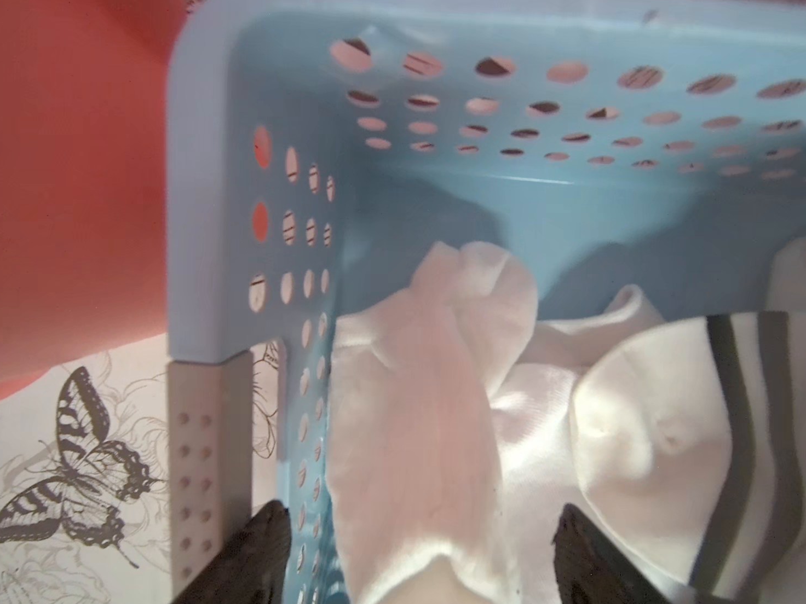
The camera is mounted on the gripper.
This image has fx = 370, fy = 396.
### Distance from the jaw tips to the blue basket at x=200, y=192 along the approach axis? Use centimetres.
About 0.6 cm.

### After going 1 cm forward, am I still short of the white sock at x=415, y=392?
Yes.

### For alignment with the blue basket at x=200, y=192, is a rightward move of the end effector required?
No.

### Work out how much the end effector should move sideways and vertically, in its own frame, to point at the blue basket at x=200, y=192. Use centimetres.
4.0 cm left, 7.7 cm up.

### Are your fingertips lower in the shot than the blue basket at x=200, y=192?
Yes.

